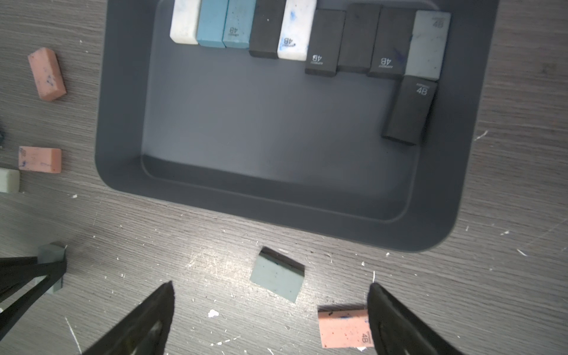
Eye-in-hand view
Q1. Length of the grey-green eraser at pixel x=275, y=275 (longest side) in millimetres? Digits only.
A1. 44

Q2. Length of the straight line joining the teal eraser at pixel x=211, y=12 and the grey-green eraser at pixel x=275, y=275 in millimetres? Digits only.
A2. 220

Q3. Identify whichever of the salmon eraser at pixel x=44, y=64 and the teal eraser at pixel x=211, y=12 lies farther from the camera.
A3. salmon eraser

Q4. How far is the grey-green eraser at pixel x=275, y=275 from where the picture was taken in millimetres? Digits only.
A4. 177

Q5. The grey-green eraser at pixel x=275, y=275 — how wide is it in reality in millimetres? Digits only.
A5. 26

